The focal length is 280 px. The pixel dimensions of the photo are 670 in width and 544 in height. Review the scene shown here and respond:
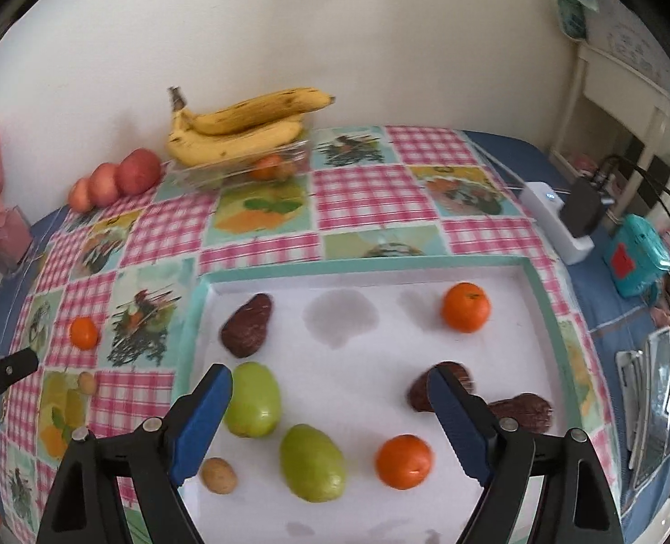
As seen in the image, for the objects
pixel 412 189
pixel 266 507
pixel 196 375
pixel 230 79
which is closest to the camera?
pixel 266 507

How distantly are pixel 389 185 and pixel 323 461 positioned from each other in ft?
0.91

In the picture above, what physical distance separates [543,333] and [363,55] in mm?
421

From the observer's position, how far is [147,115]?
0.33 m

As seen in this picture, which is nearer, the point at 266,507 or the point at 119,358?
the point at 266,507

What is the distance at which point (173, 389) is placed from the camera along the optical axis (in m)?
0.15

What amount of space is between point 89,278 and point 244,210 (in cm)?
23.0

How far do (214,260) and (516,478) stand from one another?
0.886 ft

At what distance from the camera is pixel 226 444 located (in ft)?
0.51

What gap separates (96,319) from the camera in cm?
22.2

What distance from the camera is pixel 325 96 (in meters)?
0.29

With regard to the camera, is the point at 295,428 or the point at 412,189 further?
the point at 412,189

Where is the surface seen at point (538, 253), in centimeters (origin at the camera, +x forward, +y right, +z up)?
(23.6, 21.6, 2.4)

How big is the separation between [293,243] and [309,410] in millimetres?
147

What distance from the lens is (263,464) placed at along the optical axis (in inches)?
5.80

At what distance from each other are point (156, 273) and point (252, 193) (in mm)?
144

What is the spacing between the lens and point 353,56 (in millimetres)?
322

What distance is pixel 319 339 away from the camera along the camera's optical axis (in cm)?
20.2

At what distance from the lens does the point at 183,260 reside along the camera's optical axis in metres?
0.25

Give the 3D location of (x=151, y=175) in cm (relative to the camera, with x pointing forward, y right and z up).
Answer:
(34.6, -28.4, 15.8)

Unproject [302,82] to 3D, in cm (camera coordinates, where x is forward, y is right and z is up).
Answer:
(34.8, -4.6, 29.0)

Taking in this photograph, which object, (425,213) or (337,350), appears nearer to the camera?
(337,350)

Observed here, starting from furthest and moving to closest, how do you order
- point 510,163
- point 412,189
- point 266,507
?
point 510,163 > point 412,189 > point 266,507
